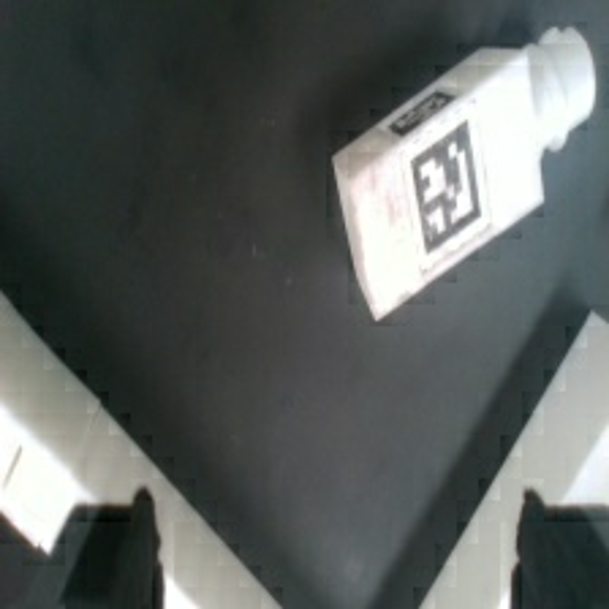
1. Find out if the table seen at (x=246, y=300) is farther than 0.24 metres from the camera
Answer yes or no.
No.
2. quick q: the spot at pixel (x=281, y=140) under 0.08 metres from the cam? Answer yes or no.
No.
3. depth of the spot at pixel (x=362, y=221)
Around 0.140 metres.
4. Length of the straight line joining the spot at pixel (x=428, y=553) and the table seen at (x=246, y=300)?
0.110 metres or so.
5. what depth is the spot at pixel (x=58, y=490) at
0.146 metres.
